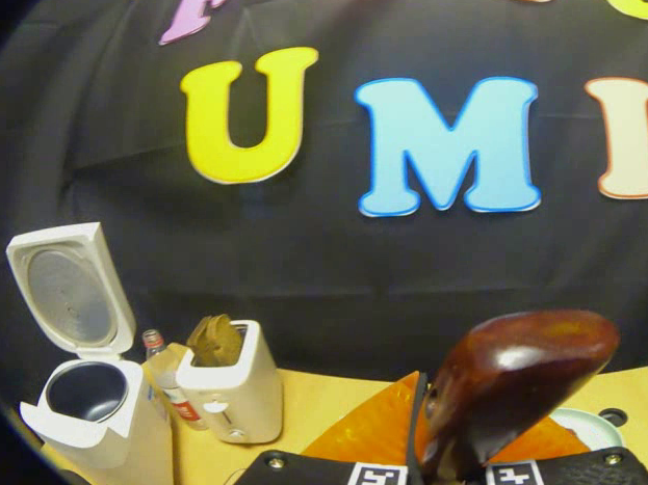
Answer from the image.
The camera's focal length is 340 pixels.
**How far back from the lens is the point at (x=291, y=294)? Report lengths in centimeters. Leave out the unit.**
70.8

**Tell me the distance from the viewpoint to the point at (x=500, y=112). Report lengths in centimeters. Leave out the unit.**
51.8

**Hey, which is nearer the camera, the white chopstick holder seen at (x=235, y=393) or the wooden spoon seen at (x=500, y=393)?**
wooden spoon

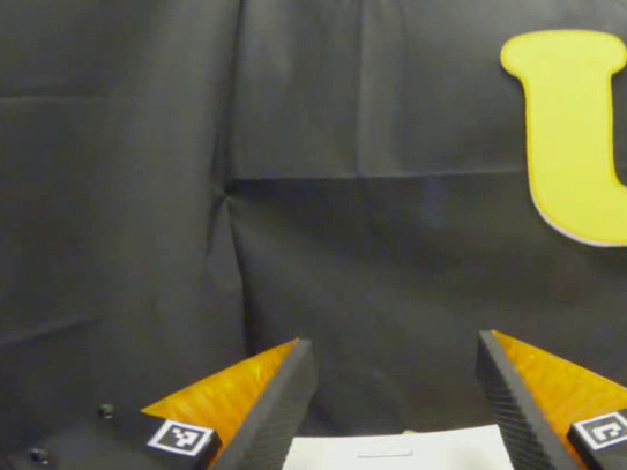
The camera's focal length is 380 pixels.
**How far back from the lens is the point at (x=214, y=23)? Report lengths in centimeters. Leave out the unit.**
69.8

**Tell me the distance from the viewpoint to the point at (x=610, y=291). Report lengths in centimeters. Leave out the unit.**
41.9

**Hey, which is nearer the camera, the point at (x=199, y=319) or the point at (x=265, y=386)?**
point at (x=265, y=386)

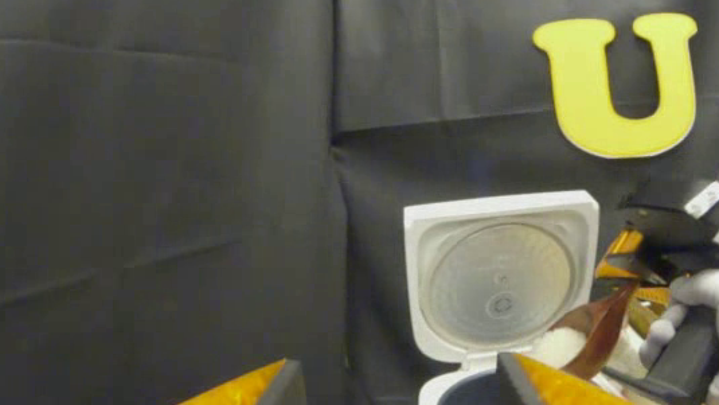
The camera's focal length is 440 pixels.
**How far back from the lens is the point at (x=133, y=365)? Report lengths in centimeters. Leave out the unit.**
68.2

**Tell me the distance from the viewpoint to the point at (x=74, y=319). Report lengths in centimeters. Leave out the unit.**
60.2

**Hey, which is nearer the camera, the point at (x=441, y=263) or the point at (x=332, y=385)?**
point at (x=441, y=263)

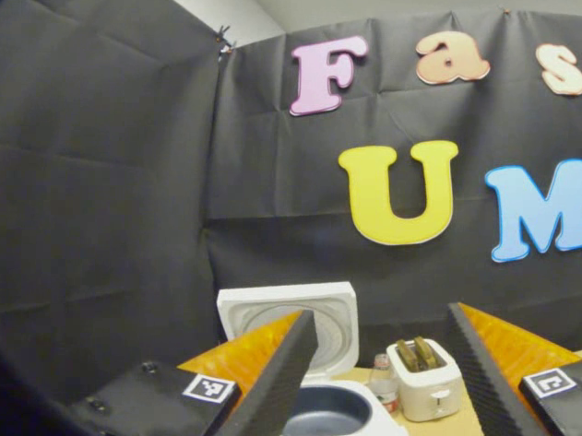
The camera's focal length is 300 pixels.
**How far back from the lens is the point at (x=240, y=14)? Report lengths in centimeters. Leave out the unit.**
222.2

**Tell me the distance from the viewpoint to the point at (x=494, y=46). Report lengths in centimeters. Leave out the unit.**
70.4

